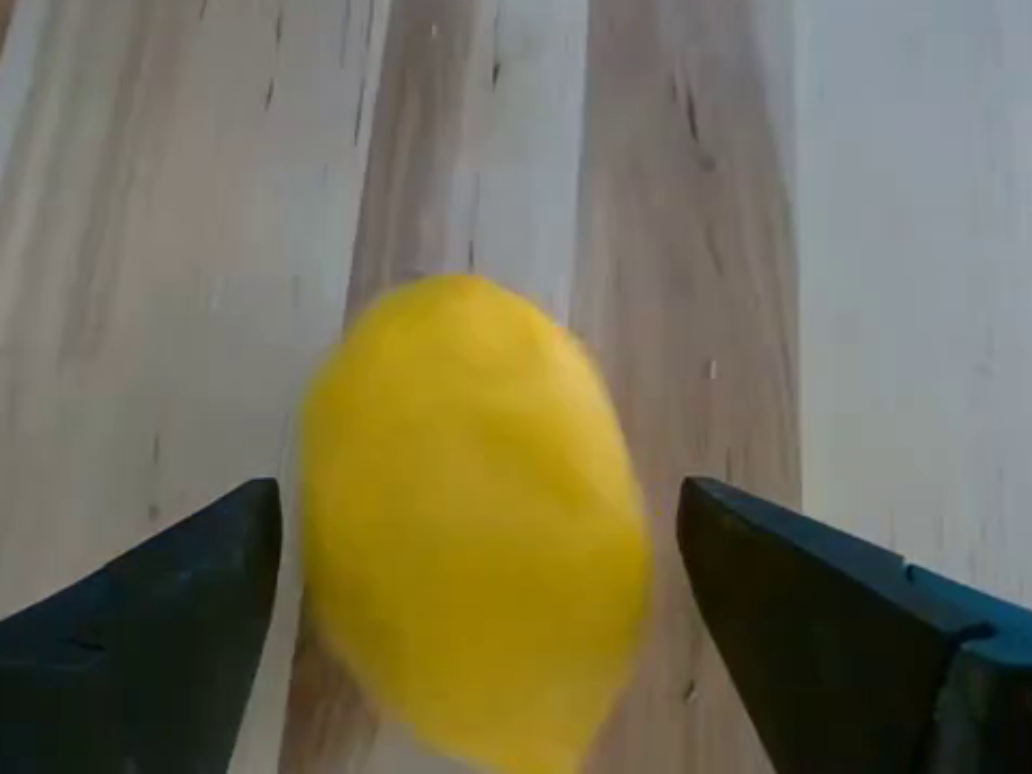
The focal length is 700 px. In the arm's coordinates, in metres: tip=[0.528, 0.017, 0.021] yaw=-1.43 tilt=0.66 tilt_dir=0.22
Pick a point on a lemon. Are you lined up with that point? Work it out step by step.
Lemon: at (469, 517)
Spot straight below the gripper: (494, 507)
Offset right in the picture: about -0.003 m
Offset up in the picture: about -0.003 m
Picture right, in the arm's axes = (cos(yaw), sin(yaw)) = (cos(-1.43), sin(-1.43)) = (0.140, -0.990)
Picture up, in the arm's axes = (-sin(yaw), cos(yaw)) = (0.990, 0.140)
Move = offset right * picture right + offset up * picture up = -0.003 * (0.140, -0.990) + (-0.003) * (0.990, 0.140) = (-0.003, 0.003) m
New position = tip + move = (0.528, 0.017) + (-0.003, 0.003) = (0.525, 0.020) m
Distance to move = sqrt((-0.003)^2 + 0.003^2) = 0.004 m
Lined up (within 0.02 m)? 0.004 < 0.02, so yes
